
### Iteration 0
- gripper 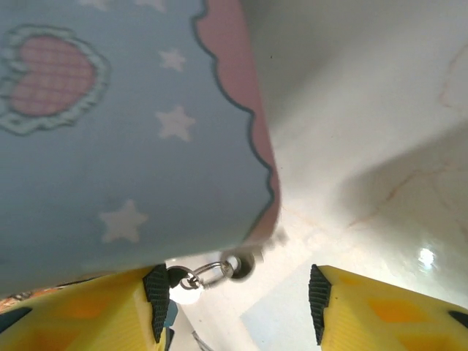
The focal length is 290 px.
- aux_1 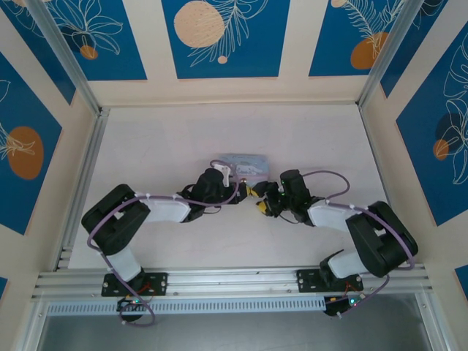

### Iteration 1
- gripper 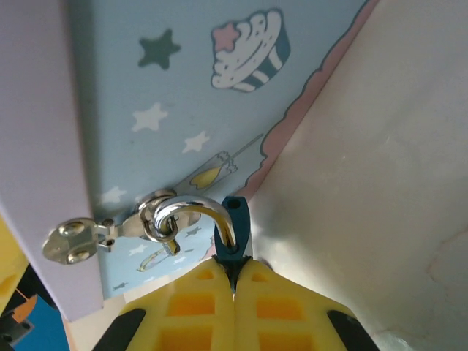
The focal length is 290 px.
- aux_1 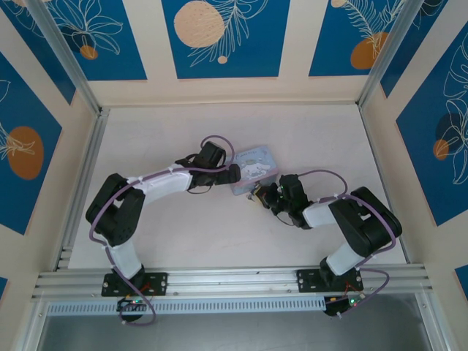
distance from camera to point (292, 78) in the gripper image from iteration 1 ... 0.068 m
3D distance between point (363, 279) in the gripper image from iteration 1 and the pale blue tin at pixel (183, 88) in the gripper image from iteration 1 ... 0.069 m
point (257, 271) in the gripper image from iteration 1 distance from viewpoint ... 0.083 m
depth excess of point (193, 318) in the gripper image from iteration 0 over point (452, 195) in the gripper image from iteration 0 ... 0.526 m
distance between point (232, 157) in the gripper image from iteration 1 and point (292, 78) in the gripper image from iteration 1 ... 0.028 m
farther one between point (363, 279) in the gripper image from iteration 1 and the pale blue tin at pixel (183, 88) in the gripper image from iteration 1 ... point (363, 279) in the gripper image from iteration 1
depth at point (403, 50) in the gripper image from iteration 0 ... 0.065 m
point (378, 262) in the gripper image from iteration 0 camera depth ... 0.102 m
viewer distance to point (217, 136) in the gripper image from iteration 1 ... 0.073 m
